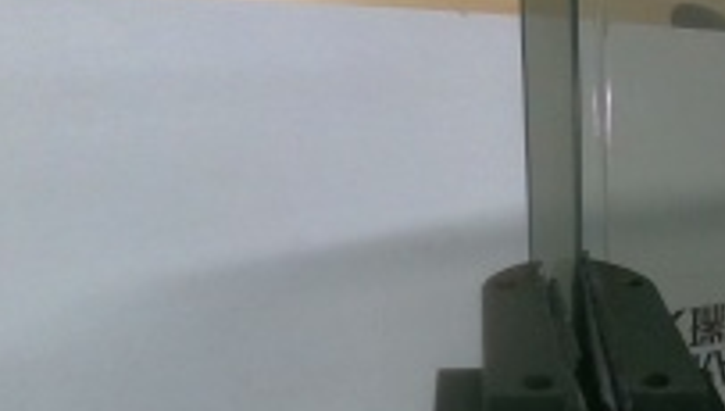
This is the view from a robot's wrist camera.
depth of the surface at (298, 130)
19.4 centimetres
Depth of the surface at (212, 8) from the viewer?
21.1 centimetres
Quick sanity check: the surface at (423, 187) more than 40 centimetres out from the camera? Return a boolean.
False
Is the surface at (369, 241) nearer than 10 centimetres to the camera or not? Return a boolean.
False
